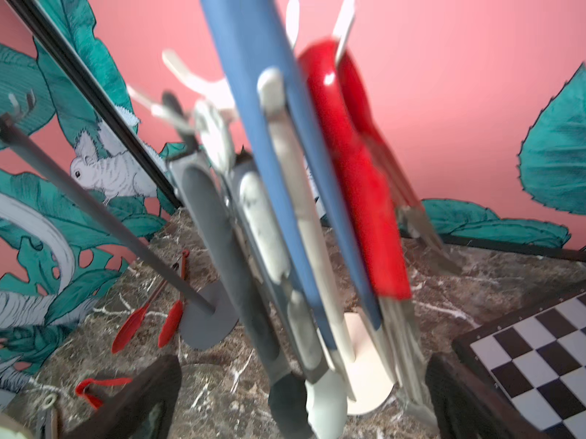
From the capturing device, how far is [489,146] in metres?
0.373

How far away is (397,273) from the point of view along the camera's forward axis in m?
0.128

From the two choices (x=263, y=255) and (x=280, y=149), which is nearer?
(x=280, y=149)

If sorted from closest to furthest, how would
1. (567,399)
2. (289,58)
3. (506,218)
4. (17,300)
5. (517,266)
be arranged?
(289,58), (567,399), (517,266), (506,218), (17,300)

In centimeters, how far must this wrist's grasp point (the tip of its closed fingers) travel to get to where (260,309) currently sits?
5.2

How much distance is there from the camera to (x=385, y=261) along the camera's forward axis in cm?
12.4

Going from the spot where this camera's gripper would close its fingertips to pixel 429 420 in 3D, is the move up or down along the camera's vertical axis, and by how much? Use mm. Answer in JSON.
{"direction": "down", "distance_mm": 195}

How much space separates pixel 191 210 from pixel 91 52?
698 millimetres

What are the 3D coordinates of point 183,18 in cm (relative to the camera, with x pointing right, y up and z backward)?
(-18.8, 32.3, -43.8)

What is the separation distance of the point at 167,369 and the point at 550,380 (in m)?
0.430

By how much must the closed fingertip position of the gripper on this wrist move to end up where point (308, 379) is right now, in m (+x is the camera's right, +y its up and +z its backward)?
(0.007, -0.042, -0.060)

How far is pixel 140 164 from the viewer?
0.760 m

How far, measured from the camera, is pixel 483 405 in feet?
0.209

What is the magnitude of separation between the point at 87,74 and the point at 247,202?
0.767 metres

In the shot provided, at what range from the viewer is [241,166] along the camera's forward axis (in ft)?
0.328

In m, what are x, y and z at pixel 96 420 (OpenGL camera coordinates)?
(-0.051, -0.049, -0.064)

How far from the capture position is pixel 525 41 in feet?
0.937

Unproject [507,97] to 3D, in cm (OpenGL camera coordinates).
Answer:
(28.8, 15.3, -32.6)

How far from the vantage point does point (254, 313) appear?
140mm

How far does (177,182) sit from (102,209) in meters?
0.298

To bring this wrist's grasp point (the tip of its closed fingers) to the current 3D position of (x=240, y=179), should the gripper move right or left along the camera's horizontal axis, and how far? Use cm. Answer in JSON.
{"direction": "left", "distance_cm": 2.4}

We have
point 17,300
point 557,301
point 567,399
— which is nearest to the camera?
point 567,399

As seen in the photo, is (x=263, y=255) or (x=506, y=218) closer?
(x=263, y=255)

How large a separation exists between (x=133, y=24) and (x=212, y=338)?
1.906ft

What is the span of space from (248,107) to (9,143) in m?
0.325

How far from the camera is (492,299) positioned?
0.386 metres

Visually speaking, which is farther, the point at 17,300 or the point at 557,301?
the point at 17,300
